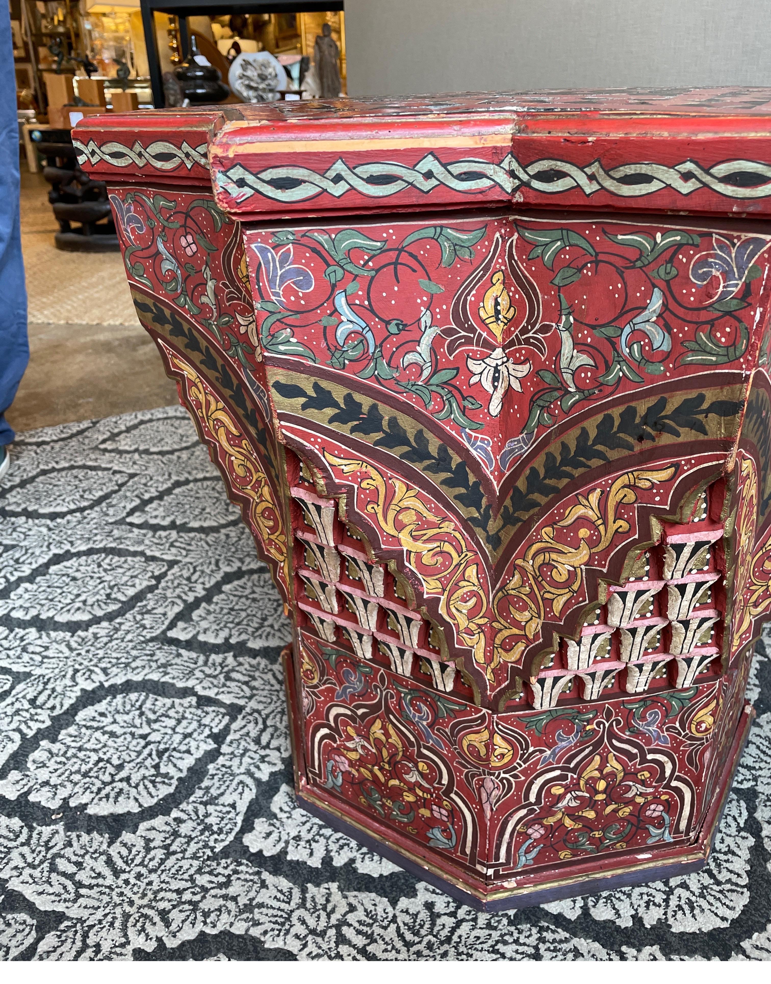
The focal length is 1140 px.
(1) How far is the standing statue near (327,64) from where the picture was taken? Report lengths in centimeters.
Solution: 338.7 centimeters
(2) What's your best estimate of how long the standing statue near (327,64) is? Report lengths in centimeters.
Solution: 22.0 centimeters
